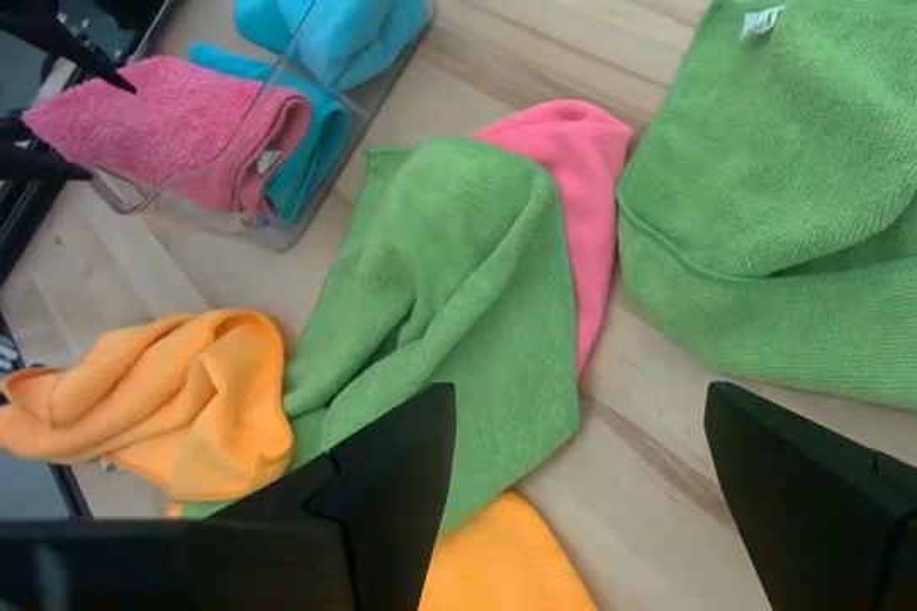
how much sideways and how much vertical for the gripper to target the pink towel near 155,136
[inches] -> 9.8 inches to the left; 1.5 inches up.
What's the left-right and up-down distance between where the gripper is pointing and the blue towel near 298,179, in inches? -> 7.0 inches to the left; 0.2 inches up.
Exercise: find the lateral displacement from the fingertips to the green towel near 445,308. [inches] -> 2.4 inches to the left.
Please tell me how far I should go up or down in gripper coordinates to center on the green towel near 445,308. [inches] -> 1.9 inches down.
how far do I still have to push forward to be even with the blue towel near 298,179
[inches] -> Approximately 11.7 inches.
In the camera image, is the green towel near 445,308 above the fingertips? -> Yes.
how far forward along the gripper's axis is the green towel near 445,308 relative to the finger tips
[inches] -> Approximately 7.3 inches.
